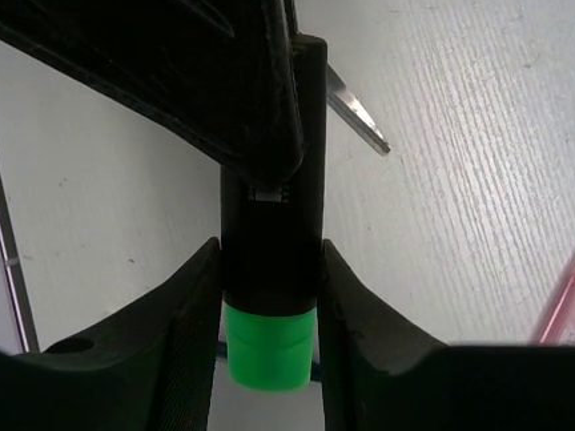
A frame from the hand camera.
Which is at a greater distance from the camera, the spot at pixel x=13, y=337 or the spot at pixel x=451, y=208?
My answer is the spot at pixel x=13, y=337.
The spot at pixel x=171, y=405: less than 39 mm from camera?
No
How far off is the spot at pixel x=187, y=387 from the spot at pixel x=401, y=323?
It's about 38 mm.
Between the spot at pixel x=187, y=387 and the spot at pixel x=377, y=192, which is at greater depth?
The spot at pixel x=377, y=192 is the more distant one.
What's the camera depth reading for the spot at pixel x=401, y=323?
90 mm.
